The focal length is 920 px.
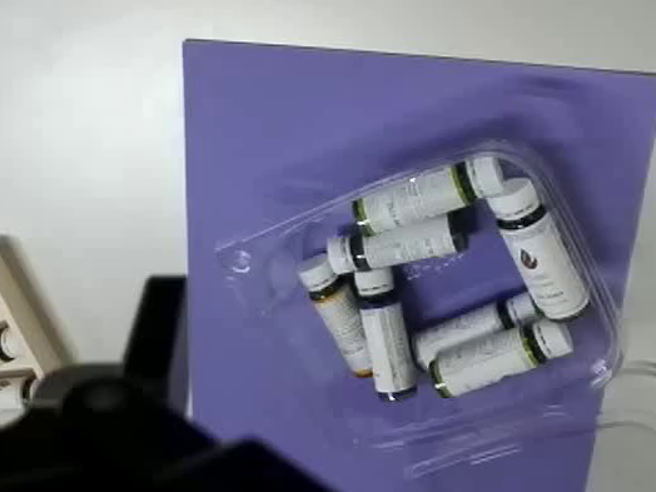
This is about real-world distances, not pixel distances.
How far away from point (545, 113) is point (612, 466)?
234 mm

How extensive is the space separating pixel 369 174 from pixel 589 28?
142 millimetres

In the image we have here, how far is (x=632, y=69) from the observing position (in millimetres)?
484

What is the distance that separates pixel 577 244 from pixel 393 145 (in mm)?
116

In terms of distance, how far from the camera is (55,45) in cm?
53.4

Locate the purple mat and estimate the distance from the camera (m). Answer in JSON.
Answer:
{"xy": [264, 120], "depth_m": 0.530}

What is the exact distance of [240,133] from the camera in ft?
1.759

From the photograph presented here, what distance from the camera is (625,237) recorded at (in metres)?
0.523

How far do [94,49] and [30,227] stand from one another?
0.443 ft

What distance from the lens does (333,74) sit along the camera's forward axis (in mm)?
511

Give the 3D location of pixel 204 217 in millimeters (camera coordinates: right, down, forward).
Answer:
(-77, -18, 565)

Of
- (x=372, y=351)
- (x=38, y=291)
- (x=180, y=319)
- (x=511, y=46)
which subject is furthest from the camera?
(x=38, y=291)

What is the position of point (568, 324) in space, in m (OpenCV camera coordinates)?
(0.140, 0.046, 0.551)

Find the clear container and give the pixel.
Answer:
(595,258)

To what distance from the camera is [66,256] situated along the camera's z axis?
0.598 m

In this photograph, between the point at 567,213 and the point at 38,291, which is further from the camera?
the point at 38,291

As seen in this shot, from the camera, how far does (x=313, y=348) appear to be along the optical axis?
59.2 centimetres

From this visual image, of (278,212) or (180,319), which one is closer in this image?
(180,319)

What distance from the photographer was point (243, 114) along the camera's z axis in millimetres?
531
